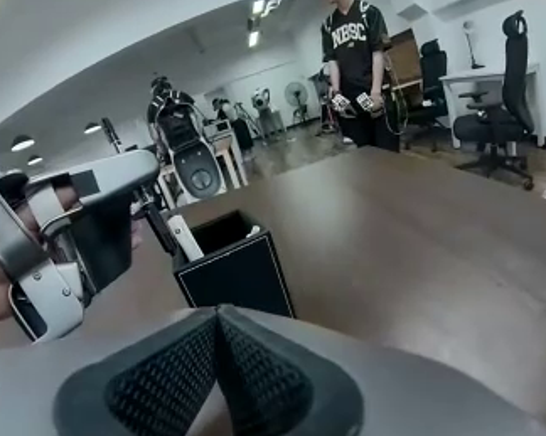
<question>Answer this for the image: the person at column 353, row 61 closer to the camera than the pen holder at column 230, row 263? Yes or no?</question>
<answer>No</answer>
